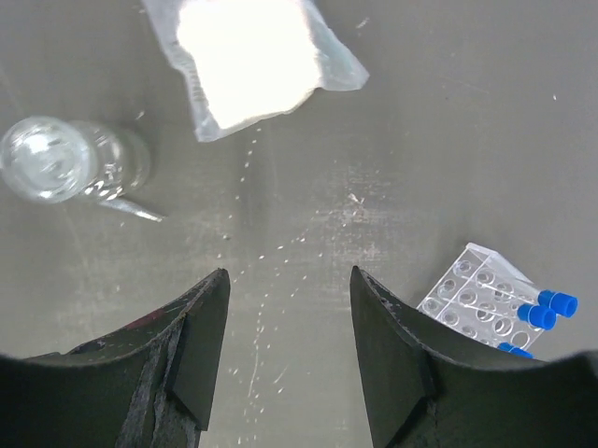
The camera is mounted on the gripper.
[request] distance camera point (x=191, y=30)
[reply] roughly 0.228 meters
[request] What's the depth to point (x=508, y=304)?
[reply] roughly 0.264 meters
[request] Point (x=229, y=26) — depth?
[reply] roughly 0.227 meters
[request] Is point (x=183, y=115) less than 0.16 meters away from where the picture was taken? Answer yes or no.
[reply] no
[request] What's the range from the camera to point (x=214, y=126)?
[reply] roughly 0.243 meters
[request] What's the camera's distance to point (x=31, y=286)?
[reply] roughly 0.260 meters
[request] From the camera, how far is point (x=54, y=211)?
[reply] roughly 0.252 meters
